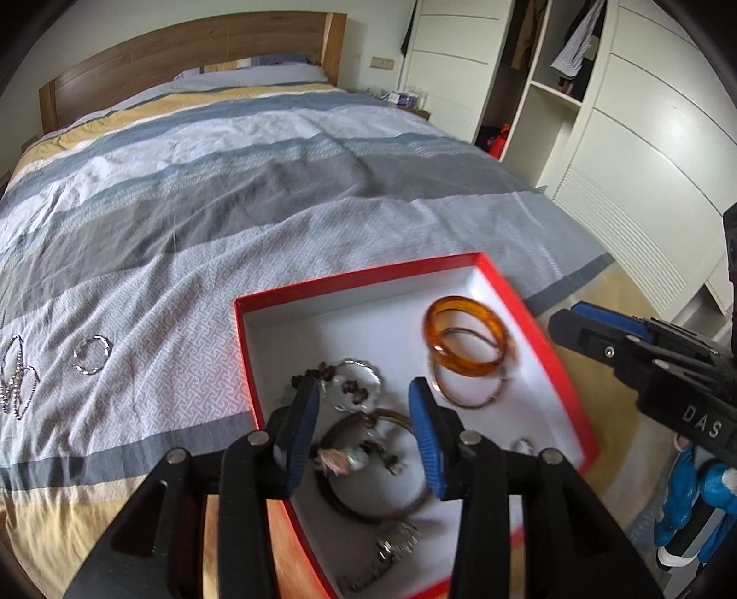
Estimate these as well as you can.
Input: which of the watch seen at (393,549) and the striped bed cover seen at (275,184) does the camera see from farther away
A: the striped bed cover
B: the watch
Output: A
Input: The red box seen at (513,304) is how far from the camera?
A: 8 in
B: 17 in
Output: A
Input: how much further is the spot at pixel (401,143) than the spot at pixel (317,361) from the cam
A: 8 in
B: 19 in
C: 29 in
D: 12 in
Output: D
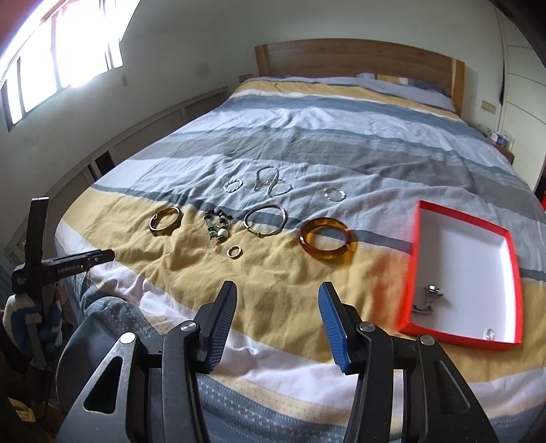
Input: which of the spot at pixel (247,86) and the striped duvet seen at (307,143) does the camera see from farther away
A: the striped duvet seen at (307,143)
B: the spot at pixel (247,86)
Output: B
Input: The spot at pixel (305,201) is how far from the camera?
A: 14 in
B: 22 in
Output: A
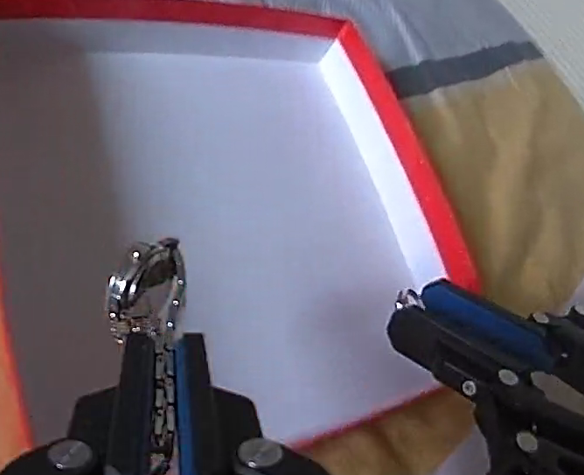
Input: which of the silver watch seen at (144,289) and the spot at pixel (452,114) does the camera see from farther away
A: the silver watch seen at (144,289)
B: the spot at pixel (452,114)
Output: B
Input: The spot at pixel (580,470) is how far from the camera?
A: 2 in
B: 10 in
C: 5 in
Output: C
